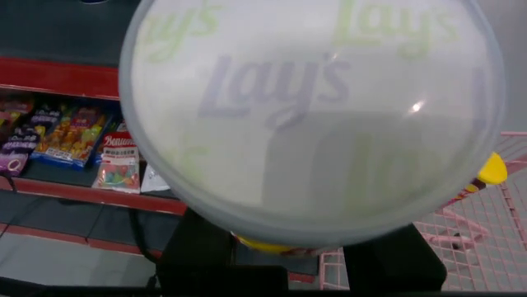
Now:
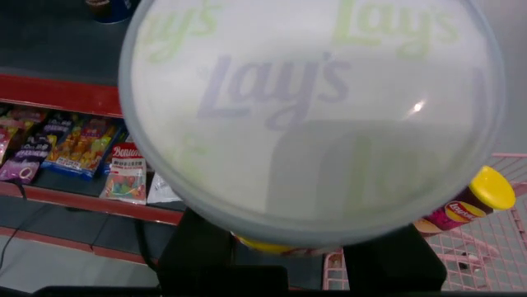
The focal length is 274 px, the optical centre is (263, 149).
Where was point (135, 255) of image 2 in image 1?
[131, 246]
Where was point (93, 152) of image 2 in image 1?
[83, 142]
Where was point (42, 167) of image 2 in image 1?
[31, 159]
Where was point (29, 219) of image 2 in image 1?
[20, 213]
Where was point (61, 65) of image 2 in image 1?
[44, 46]
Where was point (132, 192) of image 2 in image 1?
[126, 181]
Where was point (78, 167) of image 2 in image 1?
[69, 157]
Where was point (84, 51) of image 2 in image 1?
[68, 31]
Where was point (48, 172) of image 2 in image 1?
[37, 164]
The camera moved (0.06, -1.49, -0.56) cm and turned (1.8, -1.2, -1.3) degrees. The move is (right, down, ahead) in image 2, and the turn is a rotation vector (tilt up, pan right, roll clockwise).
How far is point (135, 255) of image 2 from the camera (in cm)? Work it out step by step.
Match in image 1: (131, 246)
Lens distortion: small
Without the rotation = (131, 246) rotated by (-1.8, 1.2, 1.3) degrees = (134, 252)
Parallax in y = 252 - 255 = -3 px, too small to triangulate
Depth by eye ≈ 101.7 cm
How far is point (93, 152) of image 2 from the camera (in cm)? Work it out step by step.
Match in image 1: (83, 142)
Lens distortion: small
Without the rotation = (83, 142) rotated by (-1.8, 1.2, 1.3) degrees = (91, 147)
Parallax in y = 147 - 152 = -5 px, too small to triangulate
Depth by eye ≈ 75.6 cm
